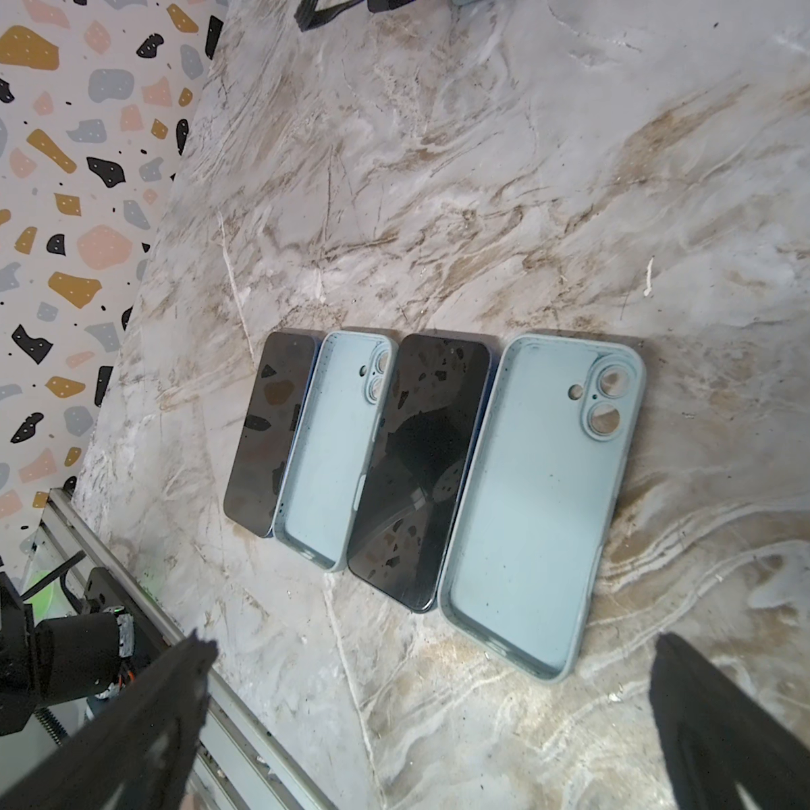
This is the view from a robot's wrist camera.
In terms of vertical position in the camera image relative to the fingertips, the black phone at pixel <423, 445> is further up.
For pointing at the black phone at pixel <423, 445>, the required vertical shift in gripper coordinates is down.
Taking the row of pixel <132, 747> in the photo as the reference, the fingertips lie above it.
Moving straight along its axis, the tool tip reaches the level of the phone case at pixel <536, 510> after 119 millimetres.
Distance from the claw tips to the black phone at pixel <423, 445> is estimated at 178 millimetres.
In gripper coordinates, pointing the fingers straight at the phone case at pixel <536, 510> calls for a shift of 56 millimetres to the right and 62 millimetres down.
